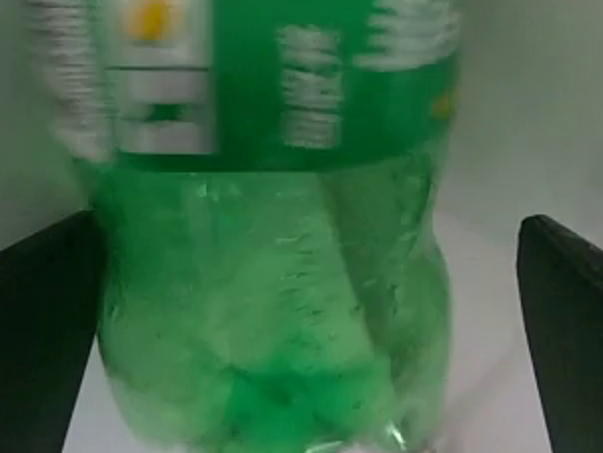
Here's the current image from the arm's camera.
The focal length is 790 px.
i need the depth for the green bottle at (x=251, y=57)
~0.103 metres

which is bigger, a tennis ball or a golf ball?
a tennis ball is bigger than a golf ball.

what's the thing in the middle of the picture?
a plastic bottle

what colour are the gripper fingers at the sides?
black

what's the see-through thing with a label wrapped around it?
it's a plastic bottle, seen up close and a bit blurry.

